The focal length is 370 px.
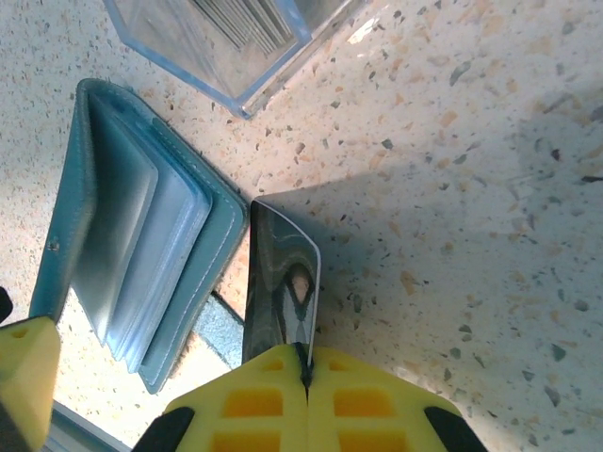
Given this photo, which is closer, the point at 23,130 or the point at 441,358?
the point at 441,358

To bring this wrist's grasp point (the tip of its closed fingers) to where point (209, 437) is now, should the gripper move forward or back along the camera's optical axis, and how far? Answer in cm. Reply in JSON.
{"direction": "back", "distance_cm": 3.6}

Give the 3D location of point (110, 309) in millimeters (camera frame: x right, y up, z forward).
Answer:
(-84, -35, 160)

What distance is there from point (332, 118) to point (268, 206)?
0.034 m

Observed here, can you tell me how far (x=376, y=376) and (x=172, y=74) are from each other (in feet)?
0.388

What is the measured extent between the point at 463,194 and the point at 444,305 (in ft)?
0.089

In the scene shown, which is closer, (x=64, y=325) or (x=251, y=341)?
(x=251, y=341)

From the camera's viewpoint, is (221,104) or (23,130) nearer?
(221,104)

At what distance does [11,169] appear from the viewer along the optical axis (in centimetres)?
23.5

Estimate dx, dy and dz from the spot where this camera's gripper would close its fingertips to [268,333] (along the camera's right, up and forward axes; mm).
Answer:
(-13, 1, 25)

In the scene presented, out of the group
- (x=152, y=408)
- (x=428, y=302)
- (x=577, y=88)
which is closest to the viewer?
(x=577, y=88)

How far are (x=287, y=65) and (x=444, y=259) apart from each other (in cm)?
6.6

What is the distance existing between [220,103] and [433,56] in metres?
0.068

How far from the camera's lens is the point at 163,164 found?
0.125 m

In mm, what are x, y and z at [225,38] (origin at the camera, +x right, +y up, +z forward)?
(-24, 59, 113)

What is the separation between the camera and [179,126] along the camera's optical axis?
0.133 m

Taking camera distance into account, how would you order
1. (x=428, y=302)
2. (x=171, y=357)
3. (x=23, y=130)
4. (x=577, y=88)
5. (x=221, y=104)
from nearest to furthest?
(x=577, y=88), (x=428, y=302), (x=221, y=104), (x=171, y=357), (x=23, y=130)

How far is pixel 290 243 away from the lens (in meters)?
0.109

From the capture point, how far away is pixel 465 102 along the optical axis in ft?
0.256

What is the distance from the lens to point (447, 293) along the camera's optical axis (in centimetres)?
8.8

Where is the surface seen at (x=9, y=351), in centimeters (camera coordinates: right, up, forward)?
(-9.0, -3.7, 11.2)

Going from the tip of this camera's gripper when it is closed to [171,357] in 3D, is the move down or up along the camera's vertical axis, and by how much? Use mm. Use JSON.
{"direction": "down", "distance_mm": 18}

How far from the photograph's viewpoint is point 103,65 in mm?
154

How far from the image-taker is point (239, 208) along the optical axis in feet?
0.385

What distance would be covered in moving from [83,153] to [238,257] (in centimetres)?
7.4

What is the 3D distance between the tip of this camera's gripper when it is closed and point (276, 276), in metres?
0.030

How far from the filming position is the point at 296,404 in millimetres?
64
